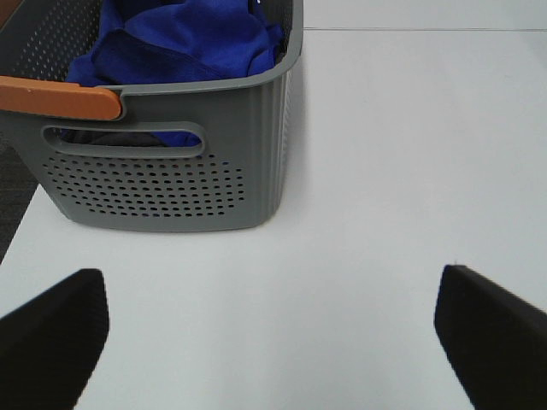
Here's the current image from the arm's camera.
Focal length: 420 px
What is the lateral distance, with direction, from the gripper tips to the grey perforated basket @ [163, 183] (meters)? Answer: 0.089 m left.
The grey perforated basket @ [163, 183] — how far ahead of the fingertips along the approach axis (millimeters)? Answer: Approximately 236 mm.
